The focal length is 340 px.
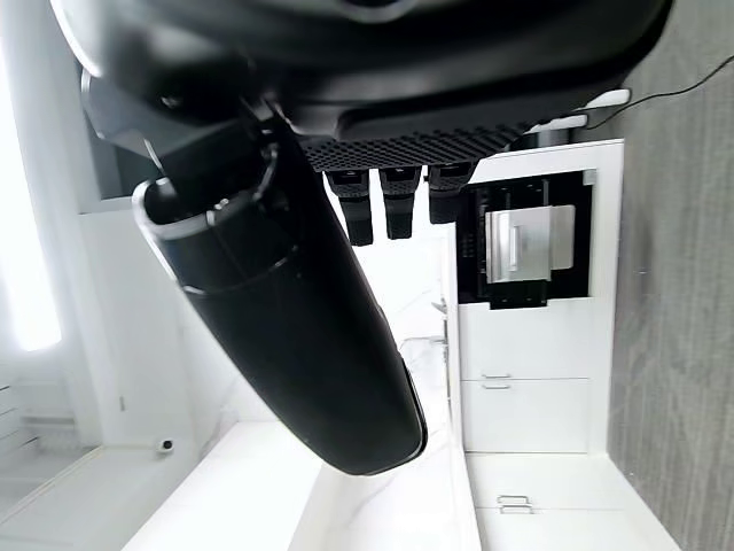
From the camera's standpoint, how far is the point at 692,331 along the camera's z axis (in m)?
1.164

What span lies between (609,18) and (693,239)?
149.6cm

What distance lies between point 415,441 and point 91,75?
0.091 m

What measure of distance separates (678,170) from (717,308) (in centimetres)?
46.6

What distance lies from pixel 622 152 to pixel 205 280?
1.860m

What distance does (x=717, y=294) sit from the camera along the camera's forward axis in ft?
3.415

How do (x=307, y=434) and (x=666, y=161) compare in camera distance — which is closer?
(x=307, y=434)

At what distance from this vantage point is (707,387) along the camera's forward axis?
1.116 m

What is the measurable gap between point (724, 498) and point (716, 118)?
3.821ft

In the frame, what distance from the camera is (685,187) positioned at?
3.706ft

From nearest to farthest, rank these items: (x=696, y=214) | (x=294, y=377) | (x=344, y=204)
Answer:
(x=294, y=377) → (x=344, y=204) → (x=696, y=214)

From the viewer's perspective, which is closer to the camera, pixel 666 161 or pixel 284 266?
pixel 284 266

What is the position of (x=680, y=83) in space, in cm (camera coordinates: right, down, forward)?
(100.7, -64.9, 109.2)

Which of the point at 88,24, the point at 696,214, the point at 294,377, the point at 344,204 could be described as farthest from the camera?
the point at 696,214

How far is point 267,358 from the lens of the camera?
0.061m

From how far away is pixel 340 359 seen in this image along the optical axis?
62 mm

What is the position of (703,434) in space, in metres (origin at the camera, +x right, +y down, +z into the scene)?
(1.135, 0.498, 1.147)

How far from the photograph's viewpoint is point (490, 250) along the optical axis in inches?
54.00

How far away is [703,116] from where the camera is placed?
1019mm

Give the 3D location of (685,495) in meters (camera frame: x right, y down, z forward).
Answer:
(1.177, 0.771, 1.253)

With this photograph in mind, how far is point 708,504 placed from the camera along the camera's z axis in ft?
3.728

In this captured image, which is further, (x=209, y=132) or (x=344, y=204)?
(x=344, y=204)

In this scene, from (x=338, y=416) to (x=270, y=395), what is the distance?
0.014m
